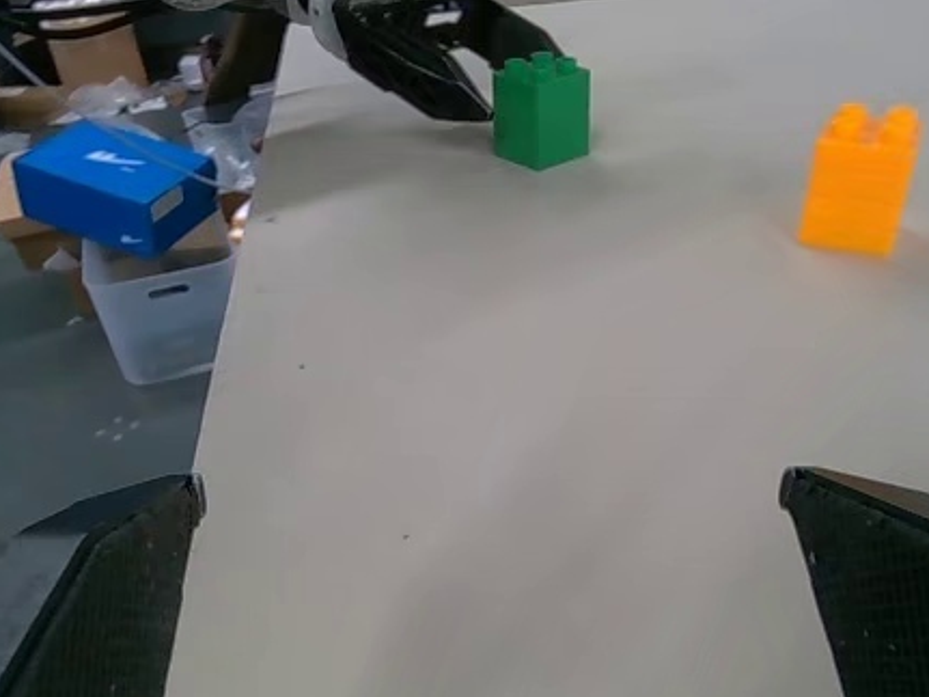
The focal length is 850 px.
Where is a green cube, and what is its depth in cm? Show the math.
Location: (544, 96)
Edges: (542, 55), (542, 169)
Apparent size = 169 − 55 = 114 px
Real size ≈ 4.7 cm
Depth = focal length × real size ÷ apparent size = 850 × 4.7 ÷ 114 = 35.0 cm
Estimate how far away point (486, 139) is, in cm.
42.0
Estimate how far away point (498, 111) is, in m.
0.383
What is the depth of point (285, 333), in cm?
28.2
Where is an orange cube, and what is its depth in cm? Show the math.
Location: (865, 156)
Edges: (848, 248), (872, 119)
Apparent size = √((872 − 848)² + (248 − 119)²) = 131 px
Real size ≈ 4.4 cm
Depth = focal length × real size ÷ apparent size = 850 × 4.4 ÷ 131 = 28.5 cm
